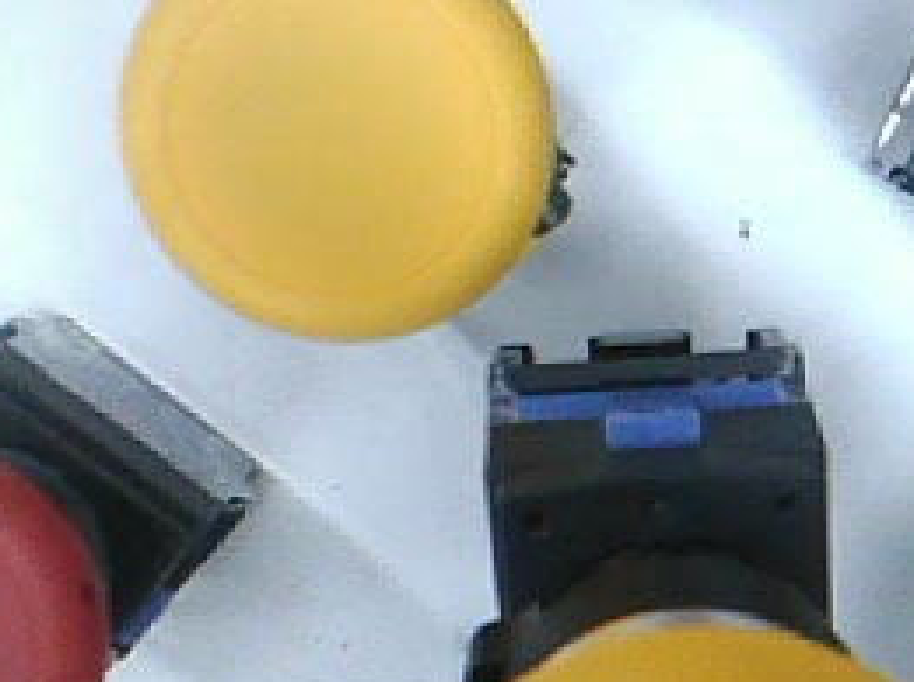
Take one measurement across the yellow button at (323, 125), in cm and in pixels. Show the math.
Physical size ≈ 3.8 cm
Edges: (124, 125), (551, 125)
Apparent size = 551 − 124 = 427 px
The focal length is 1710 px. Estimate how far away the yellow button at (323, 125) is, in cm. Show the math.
Depth = focal length × physical size / apparent size = 1710 × 3.8 / 427 = 15.2 cm
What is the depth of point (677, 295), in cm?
23.4
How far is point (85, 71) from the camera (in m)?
0.22
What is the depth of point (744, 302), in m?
0.23
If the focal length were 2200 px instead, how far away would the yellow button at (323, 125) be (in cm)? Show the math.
Depth = focal length × physical size / apparent size = 2200 × 3.8 / 427 = 19.6 cm
